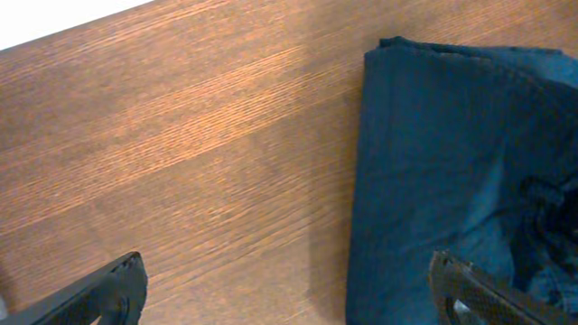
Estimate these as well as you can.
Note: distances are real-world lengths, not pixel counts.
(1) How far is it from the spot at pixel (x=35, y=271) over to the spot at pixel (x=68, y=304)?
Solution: 9.8 in.
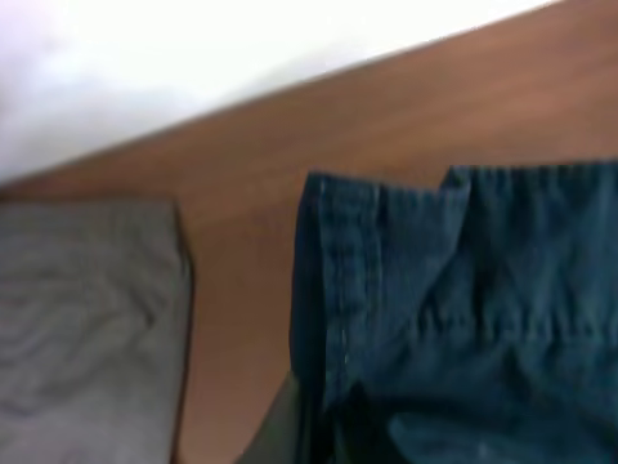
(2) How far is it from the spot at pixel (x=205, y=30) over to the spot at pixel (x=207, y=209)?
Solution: 7.8 in.
